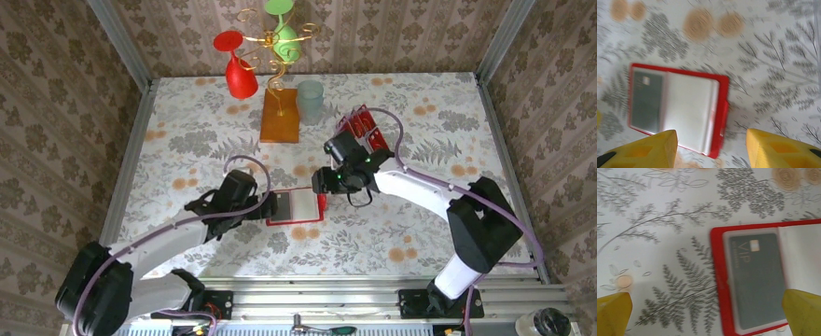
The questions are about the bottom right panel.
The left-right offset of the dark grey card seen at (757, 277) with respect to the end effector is 54 mm right.
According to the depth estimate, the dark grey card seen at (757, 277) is 156 mm from the camera.
